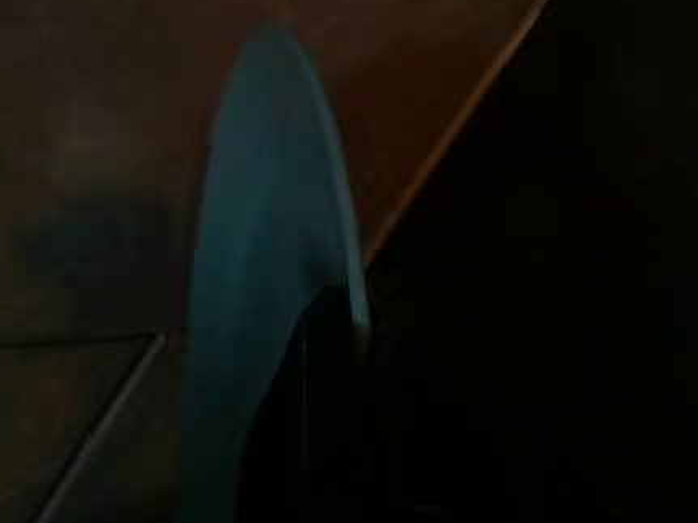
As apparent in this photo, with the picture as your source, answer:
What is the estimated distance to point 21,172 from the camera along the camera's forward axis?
252mm

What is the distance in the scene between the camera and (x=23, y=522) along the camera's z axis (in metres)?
0.413

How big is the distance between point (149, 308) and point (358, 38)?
21.1 cm

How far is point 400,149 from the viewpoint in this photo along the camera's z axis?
1.887 ft

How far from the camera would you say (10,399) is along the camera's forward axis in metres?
0.330

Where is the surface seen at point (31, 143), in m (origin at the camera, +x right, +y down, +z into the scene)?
(-0.126, -0.047, 0.247)

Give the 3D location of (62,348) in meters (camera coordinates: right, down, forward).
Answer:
(-0.151, 0.046, 0.338)

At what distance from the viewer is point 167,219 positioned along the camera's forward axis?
0.344 m

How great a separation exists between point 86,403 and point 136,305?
7.3 centimetres

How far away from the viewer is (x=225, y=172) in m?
0.214

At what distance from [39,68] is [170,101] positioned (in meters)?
0.073

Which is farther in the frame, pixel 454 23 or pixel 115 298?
pixel 454 23

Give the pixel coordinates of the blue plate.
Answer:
(266, 321)

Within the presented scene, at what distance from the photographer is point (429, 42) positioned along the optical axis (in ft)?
1.628

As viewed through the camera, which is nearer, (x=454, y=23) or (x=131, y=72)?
(x=131, y=72)

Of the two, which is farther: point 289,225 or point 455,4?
point 455,4

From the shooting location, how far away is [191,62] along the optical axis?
0.293m
